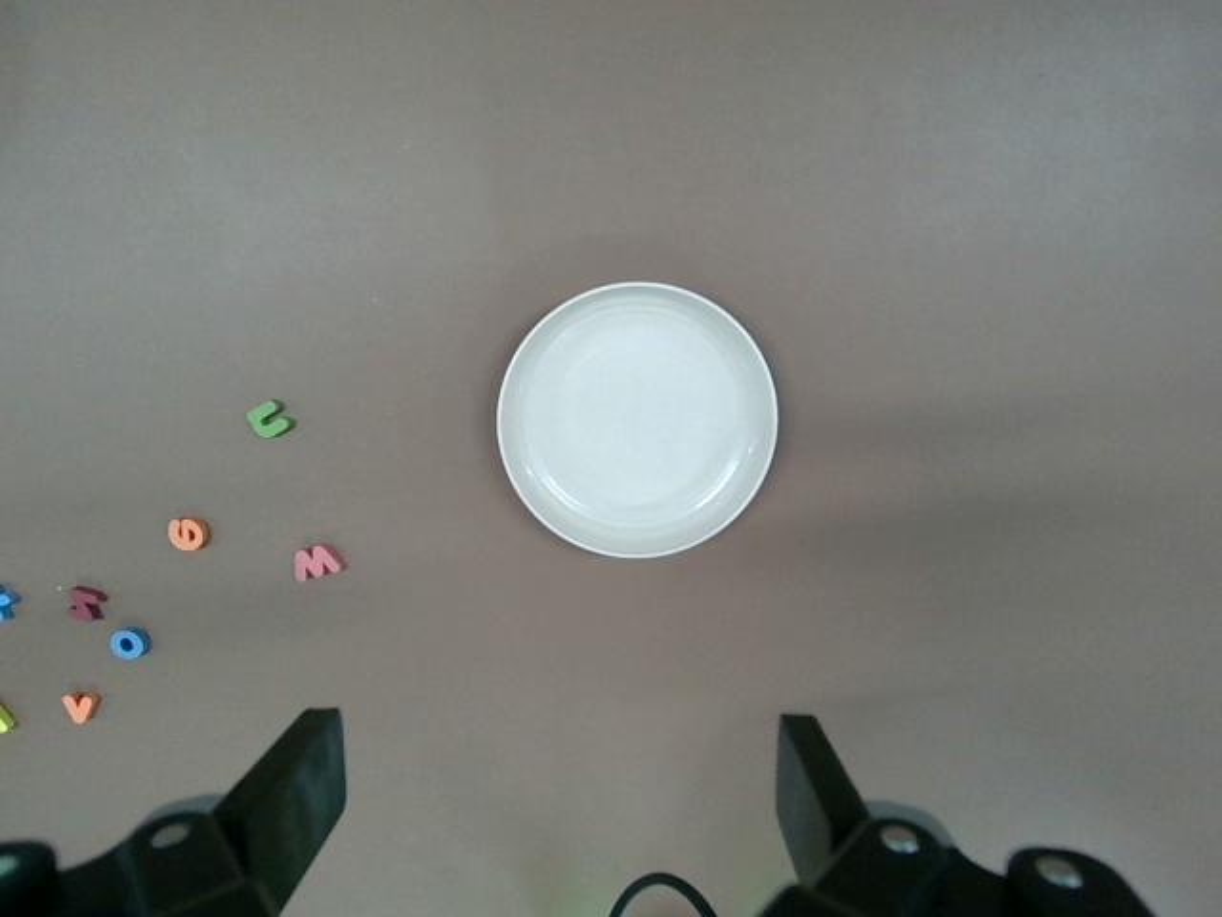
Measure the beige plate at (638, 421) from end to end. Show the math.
Real size: about 19.9 cm
Edges: (497, 421), (778, 421)
Size in pixels = 778 - 497 = 281 px
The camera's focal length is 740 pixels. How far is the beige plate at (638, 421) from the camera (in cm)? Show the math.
Depth = focal length * real size / size in pixels = 740 * 19.9 / 281 = 52.4 cm
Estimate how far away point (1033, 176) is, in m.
0.51
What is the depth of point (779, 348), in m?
0.53
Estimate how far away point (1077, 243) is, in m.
0.52
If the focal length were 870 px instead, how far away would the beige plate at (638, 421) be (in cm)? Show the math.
Depth = focal length * real size / size in pixels = 870 * 19.9 / 281 = 61.6 cm
